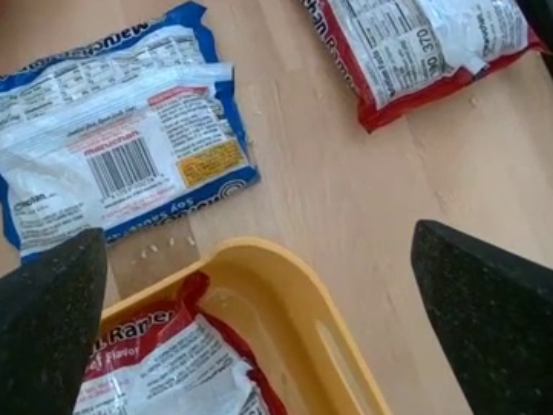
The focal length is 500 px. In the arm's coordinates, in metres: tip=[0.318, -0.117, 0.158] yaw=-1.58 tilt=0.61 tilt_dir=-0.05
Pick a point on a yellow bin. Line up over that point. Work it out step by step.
Yellow bin: pixel (267, 297)
Where the gripper would land: (222, 276)
Gap right in the image ≈ 0.024 m
Gap up in the image ≈ -0.010 m
Image right, in the arm's axes = (cos(yaw), sin(yaw)) = (cos(-1.58), sin(-1.58)) = (-0.009, -1.000)
Image up, in the arm's axes = (-sin(yaw), cos(yaw)) = (1.000, -0.009)
Move = gap right · image right + gap up · image up = 0.024 · (-0.009, -1.000) + (-0.010) · (1.000, -0.009) = (-0.010, -0.024) m
Goal = tip + move = (0.318, -0.117) + (-0.010, -0.024) = (0.308, -0.141) m
Distance to move = √((-0.010)² + (-0.024)²) = 0.026 m
Lined up to begin with (within 0.02 m)? 0.026 ≥ 0.02, so no
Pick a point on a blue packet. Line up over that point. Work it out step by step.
Blue packet: pixel (166, 42)
Where the gripper would land: (222, 276)
Gap right in the image ≈ -0.030 m
Gap up in the image ≈ 0.125 m
Image right, in the arm's axes = (cos(yaw), sin(yaw)) = (cos(-1.58), sin(-1.58)) = (-0.009, -1.000)
Image up, in the arm's axes = (-sin(yaw), cos(yaw)) = (1.000, -0.009)
Move = gap right · image right + gap up · image up = -0.030 · (-0.009, -1.000) + 0.125 · (1.000, -0.009) = (0.125, 0.029) m
Goal = tip + move = (0.318, -0.117) + (0.125, 0.029) = (0.443, -0.088) m
Distance to move = √(0.125² + 0.029²) = 0.128 m
Lined up to begin with (within 0.02 m)? 0.128 ≥ 0.02, so no
